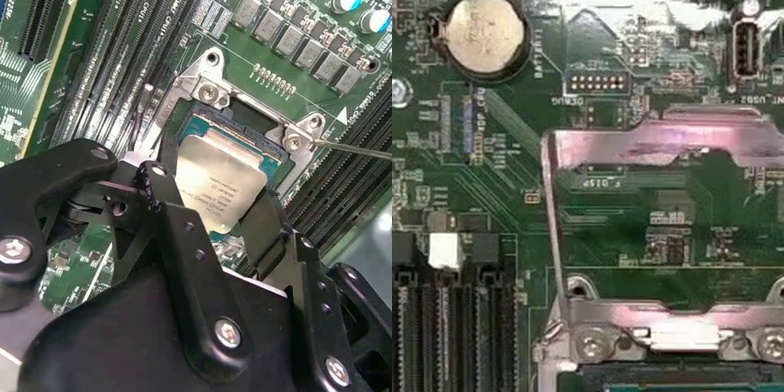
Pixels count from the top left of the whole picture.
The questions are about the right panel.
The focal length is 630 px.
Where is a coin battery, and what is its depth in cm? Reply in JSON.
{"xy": [486, 31], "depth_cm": 16.0}
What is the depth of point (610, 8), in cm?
16.6
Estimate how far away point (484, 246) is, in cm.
15.2
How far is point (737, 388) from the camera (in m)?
0.160
